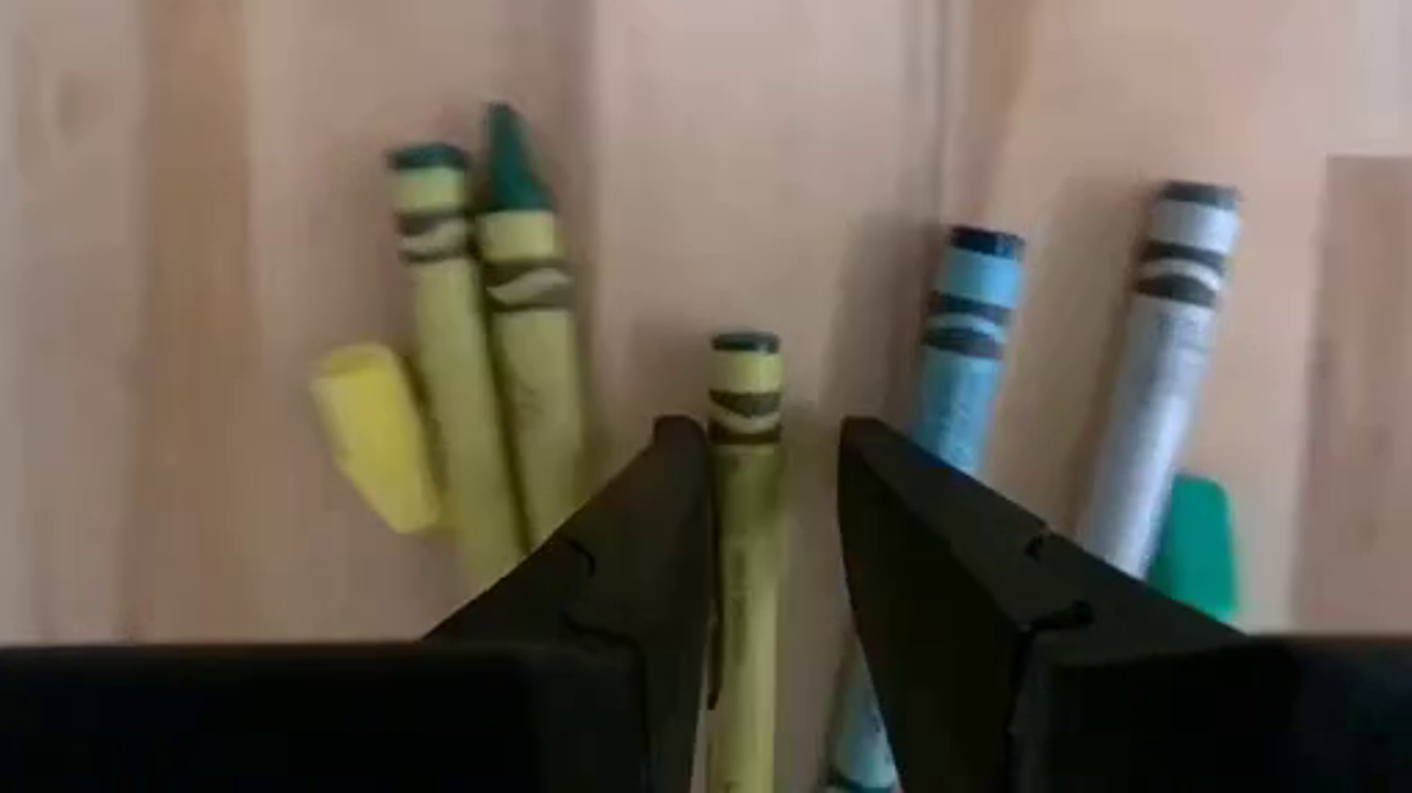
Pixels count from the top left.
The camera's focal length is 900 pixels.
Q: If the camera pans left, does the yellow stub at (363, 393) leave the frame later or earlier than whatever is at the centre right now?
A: Later.
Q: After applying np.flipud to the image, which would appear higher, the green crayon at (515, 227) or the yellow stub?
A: The yellow stub.
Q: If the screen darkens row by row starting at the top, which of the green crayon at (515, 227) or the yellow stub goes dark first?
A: The green crayon.
